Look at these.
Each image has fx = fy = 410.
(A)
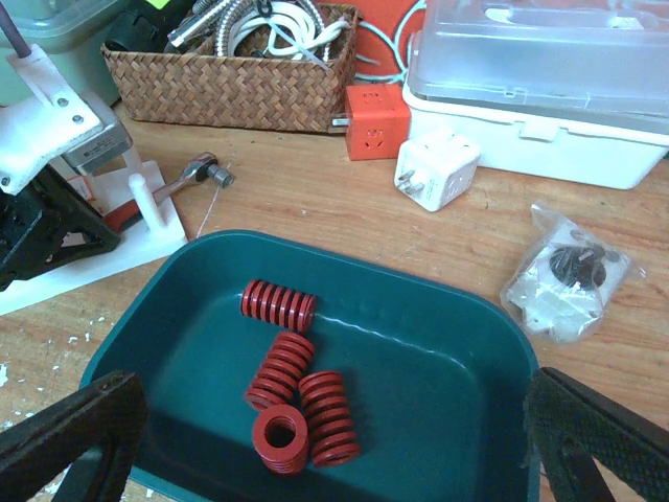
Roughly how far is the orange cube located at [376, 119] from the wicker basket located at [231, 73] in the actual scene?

roughly 15.9 centimeters

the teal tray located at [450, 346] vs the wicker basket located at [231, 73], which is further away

the wicker basket

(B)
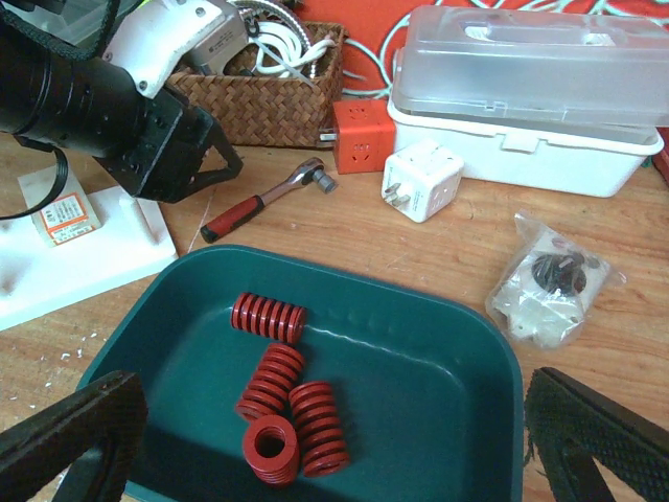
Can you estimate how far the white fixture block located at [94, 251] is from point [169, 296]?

roughly 12.3 centimeters

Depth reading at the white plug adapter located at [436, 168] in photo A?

roughly 36.2 centimeters

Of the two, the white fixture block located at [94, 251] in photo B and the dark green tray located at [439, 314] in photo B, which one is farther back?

the white fixture block

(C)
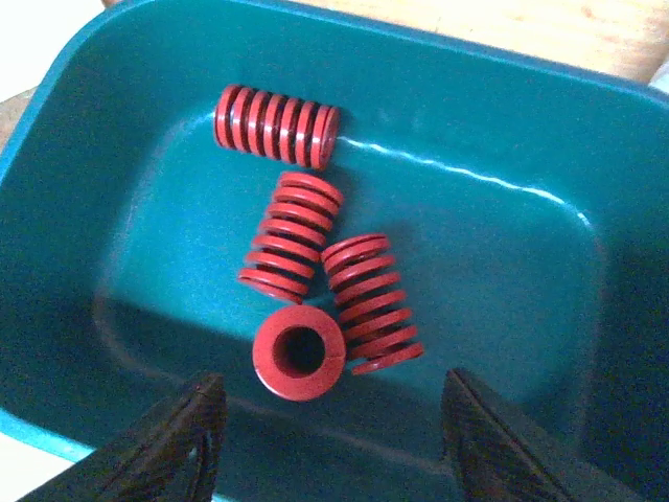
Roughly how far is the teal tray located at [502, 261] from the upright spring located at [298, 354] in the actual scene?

roughly 10.2 centimeters

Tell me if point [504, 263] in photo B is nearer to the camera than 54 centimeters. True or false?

true

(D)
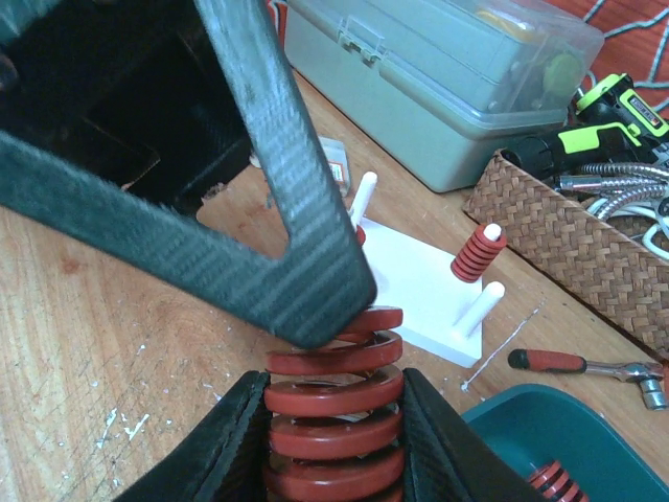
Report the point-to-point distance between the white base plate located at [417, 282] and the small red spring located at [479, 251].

roughly 6.2 centimeters

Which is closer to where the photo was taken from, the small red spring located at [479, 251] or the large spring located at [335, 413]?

the large spring

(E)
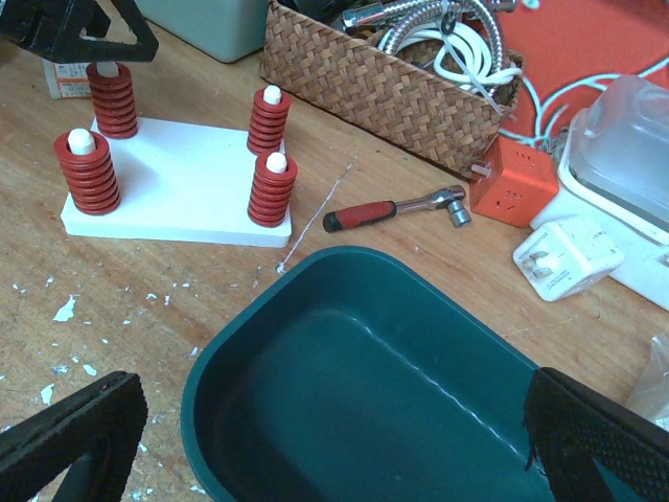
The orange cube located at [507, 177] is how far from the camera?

roughly 37.3 centimeters

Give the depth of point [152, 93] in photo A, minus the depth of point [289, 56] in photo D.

-24.6 centimeters

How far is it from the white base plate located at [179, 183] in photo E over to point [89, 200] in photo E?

roughly 6.8 centimeters

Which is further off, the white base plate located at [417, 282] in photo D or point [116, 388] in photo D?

the white base plate located at [417, 282] in photo D

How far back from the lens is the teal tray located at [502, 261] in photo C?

roughly 18.4 centimeters

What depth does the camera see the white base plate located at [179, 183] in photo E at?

roughly 31.6 centimeters

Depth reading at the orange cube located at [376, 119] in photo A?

roughly 40.9 centimeters

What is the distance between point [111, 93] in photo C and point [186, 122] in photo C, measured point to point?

roughly 4.1 centimeters

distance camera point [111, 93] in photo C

roughly 16.4 centimeters

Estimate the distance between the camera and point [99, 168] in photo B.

roughly 45.9 centimeters

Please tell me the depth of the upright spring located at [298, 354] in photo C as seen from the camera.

roughly 14.8 centimeters

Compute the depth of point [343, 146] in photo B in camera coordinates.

roughly 42.9 centimeters

